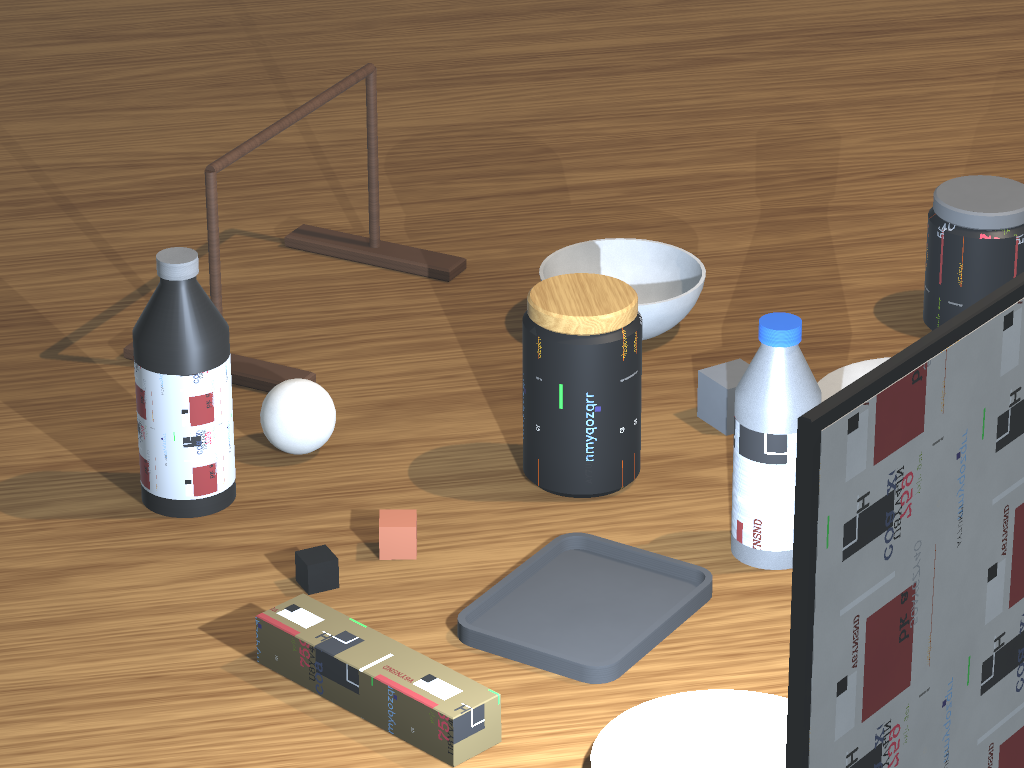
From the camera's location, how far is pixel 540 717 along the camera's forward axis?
2331 mm

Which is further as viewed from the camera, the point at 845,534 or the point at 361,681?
the point at 361,681

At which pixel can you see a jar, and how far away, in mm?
[582,385], 2561 mm

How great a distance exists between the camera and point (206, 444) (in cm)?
256.2

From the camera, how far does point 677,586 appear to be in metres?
2.482

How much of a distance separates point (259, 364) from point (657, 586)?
0.456m

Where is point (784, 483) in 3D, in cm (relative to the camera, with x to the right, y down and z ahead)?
(19.1, 7.0, 247.9)

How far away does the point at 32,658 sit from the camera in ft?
7.881

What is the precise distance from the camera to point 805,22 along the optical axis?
3.516m

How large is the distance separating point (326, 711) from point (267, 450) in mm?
385

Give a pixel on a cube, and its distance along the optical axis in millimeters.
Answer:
(317, 569), 2474 millimeters

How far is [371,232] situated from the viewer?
2.985 m

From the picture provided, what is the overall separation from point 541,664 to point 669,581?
0.481 ft

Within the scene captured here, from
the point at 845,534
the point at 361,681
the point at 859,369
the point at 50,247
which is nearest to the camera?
the point at 845,534

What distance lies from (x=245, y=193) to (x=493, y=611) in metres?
0.785

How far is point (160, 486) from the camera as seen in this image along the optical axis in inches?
101.43

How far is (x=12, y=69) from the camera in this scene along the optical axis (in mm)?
3408

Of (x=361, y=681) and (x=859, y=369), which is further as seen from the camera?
(x=859, y=369)

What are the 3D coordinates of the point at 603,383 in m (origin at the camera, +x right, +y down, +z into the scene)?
(0.066, 0.000, 2.563)
